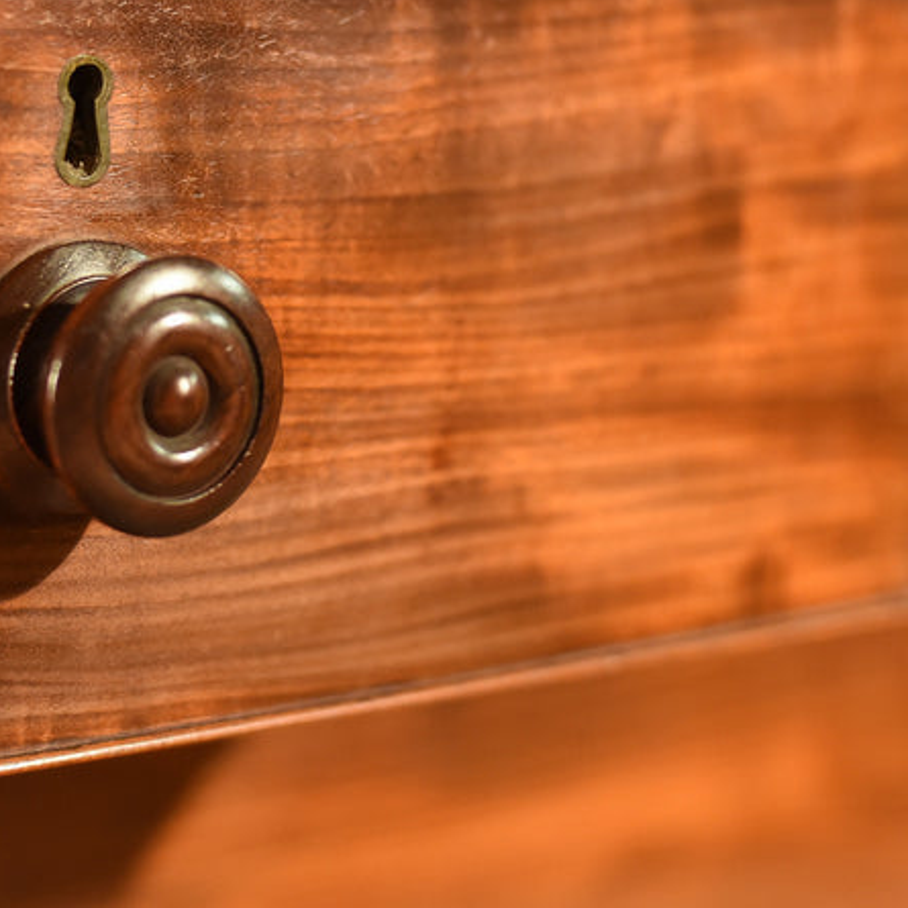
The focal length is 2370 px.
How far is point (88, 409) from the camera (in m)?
0.374
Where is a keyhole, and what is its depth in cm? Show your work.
Pixel: (84, 121)
Opposite edges: (80, 184), (86, 56)
Apparent span = √((86 - 80)² + (184 - 56)²) = 128 px
True span ≈ 2.2 cm
Depth = focal length × true span / apparent span = 2370 × 2.2 / 128 = 40.7 cm
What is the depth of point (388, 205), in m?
0.435
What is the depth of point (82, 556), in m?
0.415
